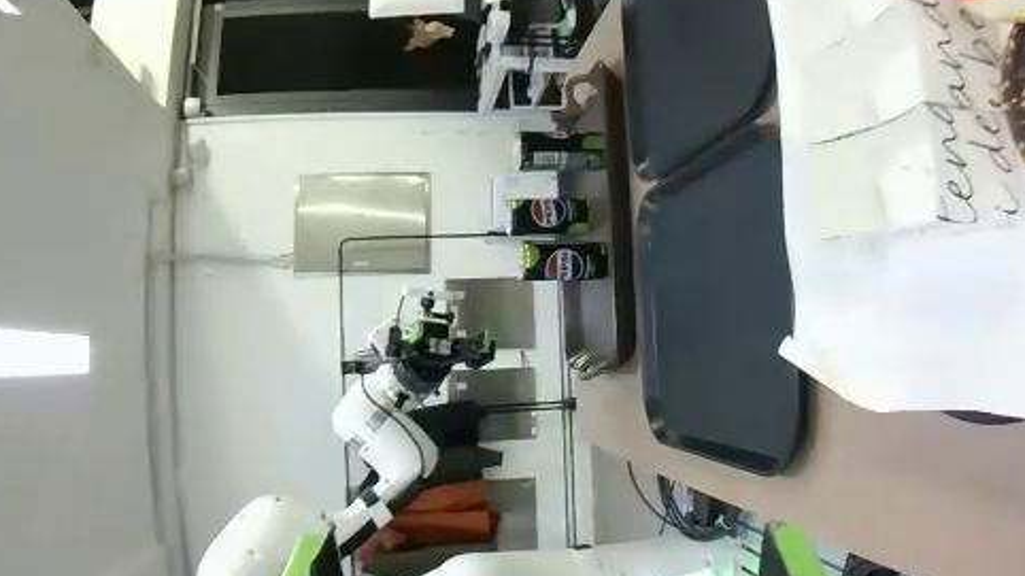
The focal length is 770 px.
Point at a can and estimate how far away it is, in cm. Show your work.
Pixel: (558, 215)
Edges: (509, 216), (587, 216)
Size in the image = 587 − 509 = 78 px
Actual size ≈ 10.7 cm
Distance from the camera = focal length × actual size ÷ size in the image = 770 × 10.7 ÷ 78 = 105.6 cm
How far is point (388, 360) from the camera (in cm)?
108.6
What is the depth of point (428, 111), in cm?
492.5
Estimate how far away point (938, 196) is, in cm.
29.9
